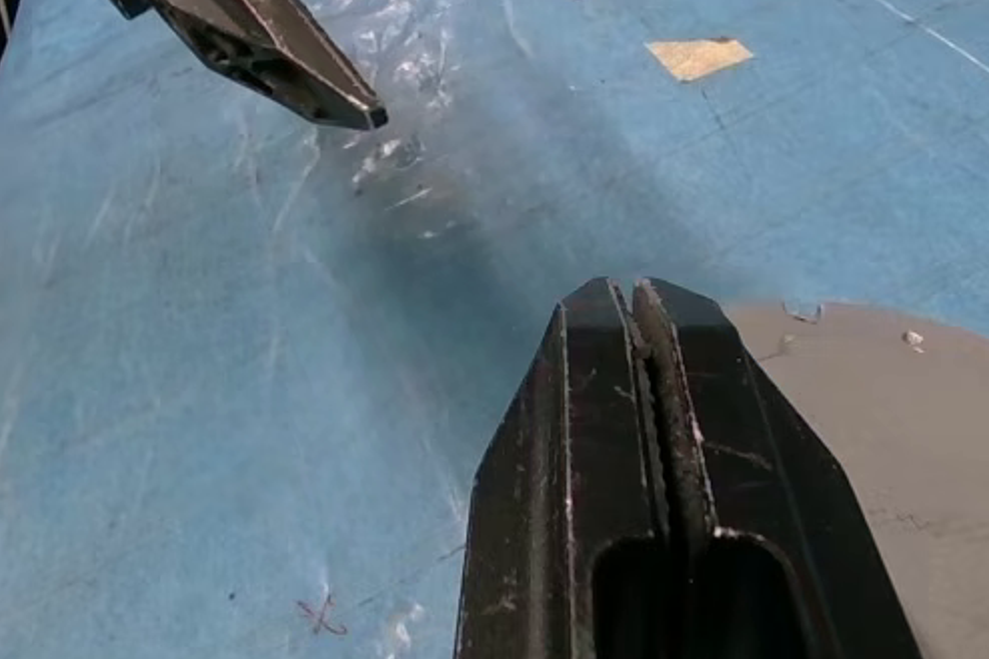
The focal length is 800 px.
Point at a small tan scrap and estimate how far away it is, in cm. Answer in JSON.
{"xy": [699, 59], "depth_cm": 25.3}
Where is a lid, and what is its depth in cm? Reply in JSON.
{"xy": [985, 489], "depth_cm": 10.9}
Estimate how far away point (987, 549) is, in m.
0.102
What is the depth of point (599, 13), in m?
0.287
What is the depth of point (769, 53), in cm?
24.7
